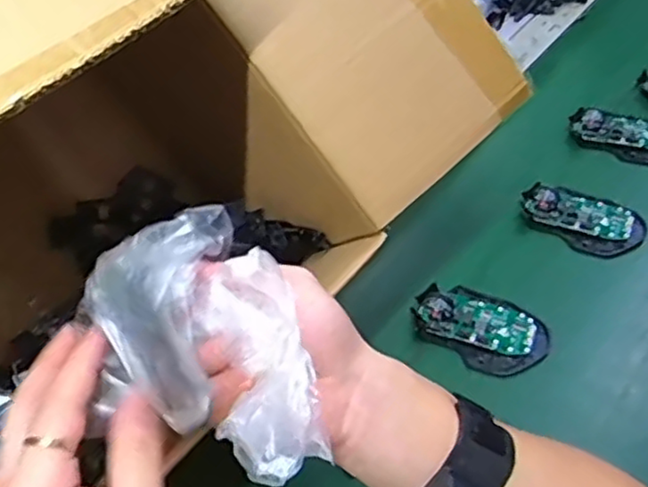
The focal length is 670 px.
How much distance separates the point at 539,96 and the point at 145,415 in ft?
2.141

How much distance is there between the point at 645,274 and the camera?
1.982ft

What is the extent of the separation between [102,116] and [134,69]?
0.168 ft

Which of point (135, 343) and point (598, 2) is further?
point (598, 2)

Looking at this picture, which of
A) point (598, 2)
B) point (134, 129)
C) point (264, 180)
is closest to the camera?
point (264, 180)

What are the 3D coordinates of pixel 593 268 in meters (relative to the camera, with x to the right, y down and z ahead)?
(0.252, 0.023, 0.625)

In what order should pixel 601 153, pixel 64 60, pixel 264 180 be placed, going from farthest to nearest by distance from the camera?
pixel 601 153 → pixel 264 180 → pixel 64 60

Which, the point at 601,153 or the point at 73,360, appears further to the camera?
the point at 601,153

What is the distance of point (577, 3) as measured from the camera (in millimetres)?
902

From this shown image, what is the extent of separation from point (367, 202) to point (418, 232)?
28.9 centimetres

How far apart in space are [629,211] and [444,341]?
0.763 feet

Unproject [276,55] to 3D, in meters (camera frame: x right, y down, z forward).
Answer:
(-0.032, -0.127, 0.456)

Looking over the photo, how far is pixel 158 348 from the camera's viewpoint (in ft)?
0.950

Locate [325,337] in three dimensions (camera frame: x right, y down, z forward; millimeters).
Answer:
(1, 48, 344)

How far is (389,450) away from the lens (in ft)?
1.150

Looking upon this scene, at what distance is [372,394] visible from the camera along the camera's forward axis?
0.353 meters

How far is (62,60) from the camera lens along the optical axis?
33.2 centimetres

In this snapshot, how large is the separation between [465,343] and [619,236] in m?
0.189

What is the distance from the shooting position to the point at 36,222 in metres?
0.572

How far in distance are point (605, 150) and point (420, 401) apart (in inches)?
18.76

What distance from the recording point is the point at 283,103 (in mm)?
460

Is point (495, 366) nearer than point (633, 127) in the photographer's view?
Yes

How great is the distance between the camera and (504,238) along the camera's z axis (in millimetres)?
674
